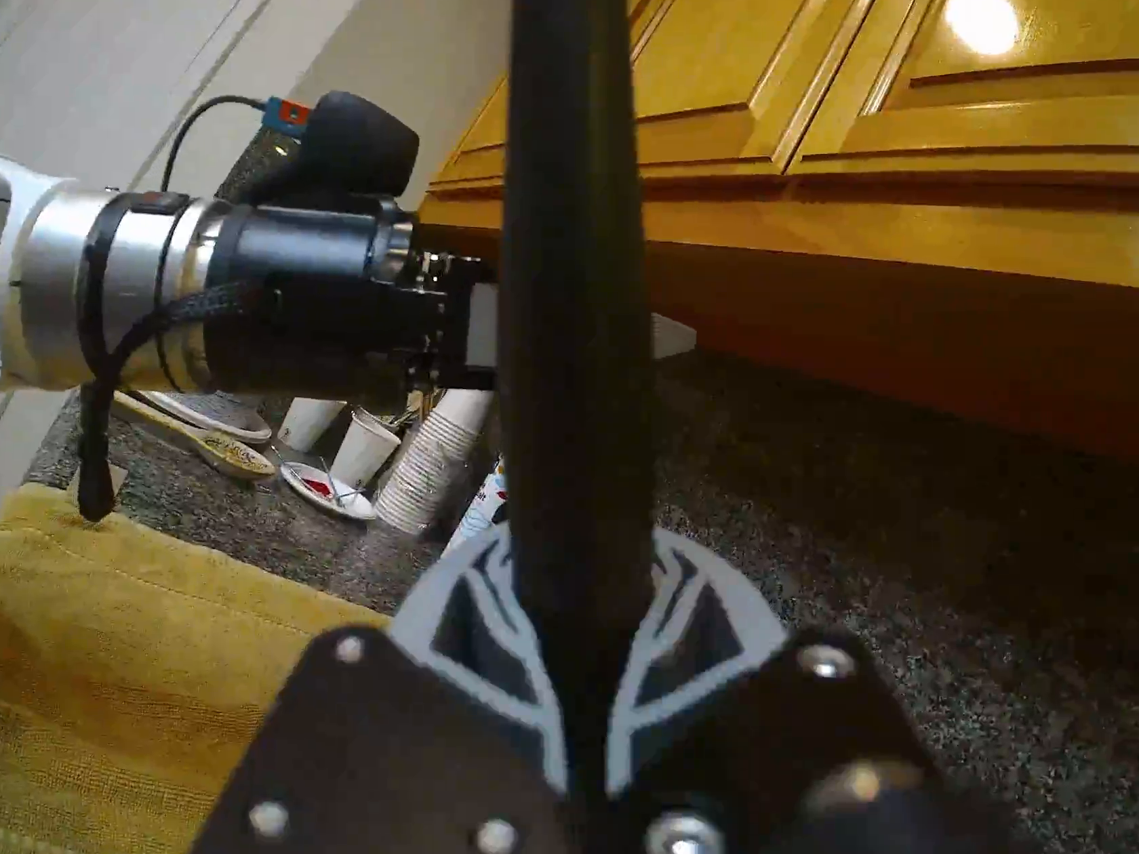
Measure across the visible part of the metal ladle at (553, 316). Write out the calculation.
Actual span ≈ 1.9 cm
Edges: (499, 320), (650, 311)
Span in the image = √((650 − 499)² + (320 − 311)²) = 151 px
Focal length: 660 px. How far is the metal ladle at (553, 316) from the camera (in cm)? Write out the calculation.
Depth = focal length × actual span ÷ span in the image = 660 × 1.9 ÷ 151 = 8.3 cm
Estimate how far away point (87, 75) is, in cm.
119.2
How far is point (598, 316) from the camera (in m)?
0.08
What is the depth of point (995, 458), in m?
0.57
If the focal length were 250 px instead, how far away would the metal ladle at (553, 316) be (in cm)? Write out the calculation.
Depth = focal length × actual span ÷ span in the image = 250 × 1.9 ÷ 151 = 3.1 cm
